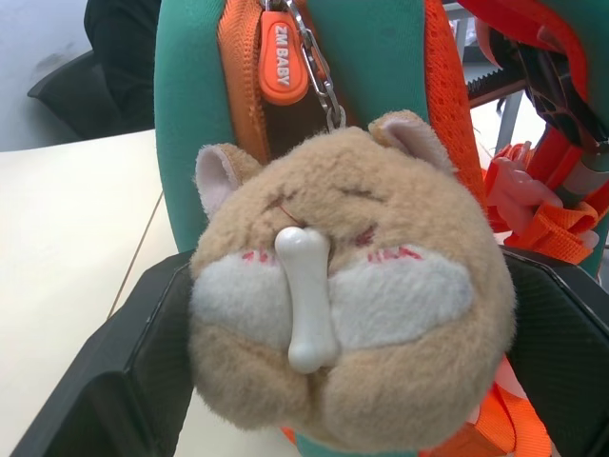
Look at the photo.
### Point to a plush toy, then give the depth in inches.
<347, 287>, 3 inches

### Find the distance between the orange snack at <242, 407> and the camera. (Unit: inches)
I can't see the orange snack here.

